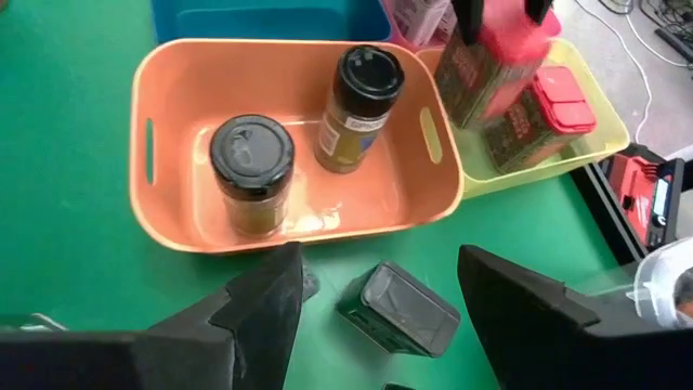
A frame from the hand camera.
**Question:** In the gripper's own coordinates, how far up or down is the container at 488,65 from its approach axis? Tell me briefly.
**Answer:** Move 0.056 m up.

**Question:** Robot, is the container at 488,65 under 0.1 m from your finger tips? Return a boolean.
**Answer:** False

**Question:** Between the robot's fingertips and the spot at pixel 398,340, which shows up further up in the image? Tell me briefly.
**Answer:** In the image, the robot's fingertips appear further up.

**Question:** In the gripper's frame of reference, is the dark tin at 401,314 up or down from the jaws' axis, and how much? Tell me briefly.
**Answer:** It's 0.075 m down.

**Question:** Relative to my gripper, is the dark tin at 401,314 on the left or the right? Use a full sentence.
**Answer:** For alignment with the dark tin at 401,314, the direction of travel is right.

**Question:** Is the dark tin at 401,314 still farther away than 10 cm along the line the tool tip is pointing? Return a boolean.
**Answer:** False

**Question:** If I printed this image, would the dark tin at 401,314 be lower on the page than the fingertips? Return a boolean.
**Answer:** True.

